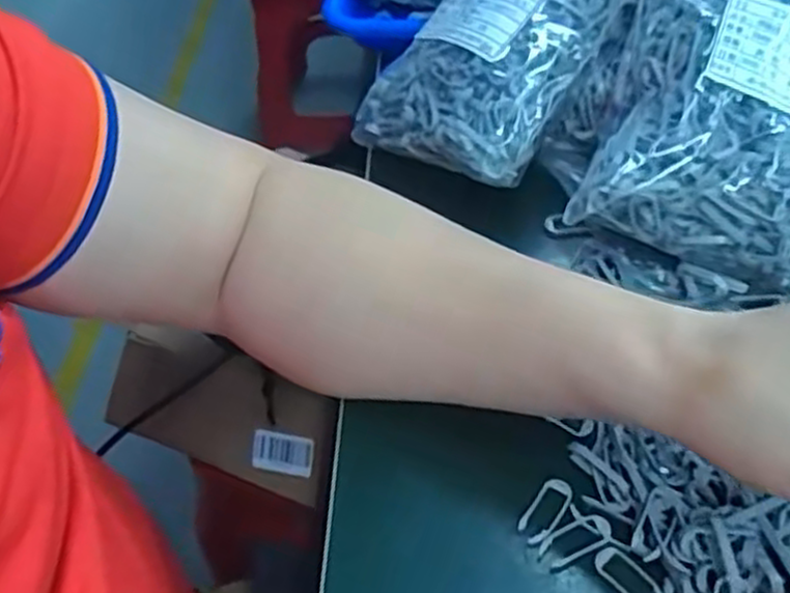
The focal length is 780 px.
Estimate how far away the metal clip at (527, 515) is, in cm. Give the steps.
Opposite edges: (568, 484), (528, 543)
Actual size: about 3.0 cm
Size in pixels = sqrt((568 - 528)^2 + (543 - 484)^2) = 71 px
Depth = focal length * actual size / size in pixels = 780 * 3.0 / 71 = 33.0 cm
